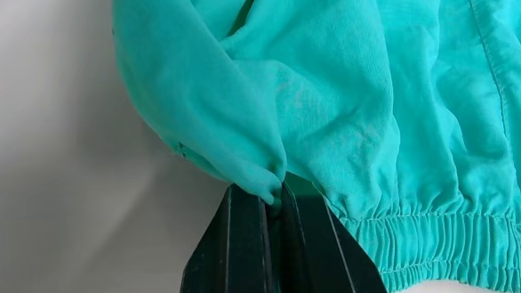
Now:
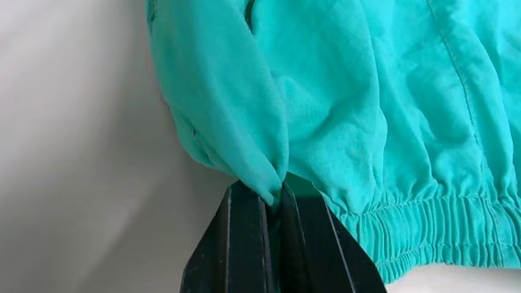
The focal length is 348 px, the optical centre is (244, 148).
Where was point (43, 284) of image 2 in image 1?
out of view
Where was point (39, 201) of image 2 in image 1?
[6, 271]
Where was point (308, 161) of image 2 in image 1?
moved
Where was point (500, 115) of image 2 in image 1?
out of view
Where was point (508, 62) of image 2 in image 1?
out of view
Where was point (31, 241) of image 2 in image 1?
out of view
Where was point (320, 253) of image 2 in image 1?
on the gripper
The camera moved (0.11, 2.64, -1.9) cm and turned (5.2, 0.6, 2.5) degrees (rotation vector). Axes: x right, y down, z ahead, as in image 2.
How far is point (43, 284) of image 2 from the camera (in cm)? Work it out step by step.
In image 1: out of view, so can't triangulate
Depth by eye ≈ 9.6 cm
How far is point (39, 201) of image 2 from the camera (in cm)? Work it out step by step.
In image 1: (6, 271)
Lens distortion: small
Corrected for the turn = (6, 271) rotated by (-5.2, -0.6, -2.5) degrees = (-2, 320)
Parallax in y = 320 − 201 = 119 px
Pixels from centre = 320 − 148 = 172 px
Depth = (focal length × move down − pixels from centre × move ahead) / parallax = (348 × 2.64 − 172 × (-1.9)) / 119 = (918.72 − (-326.8)) / 119 = 1245.52 / 119 = 10.5 cm
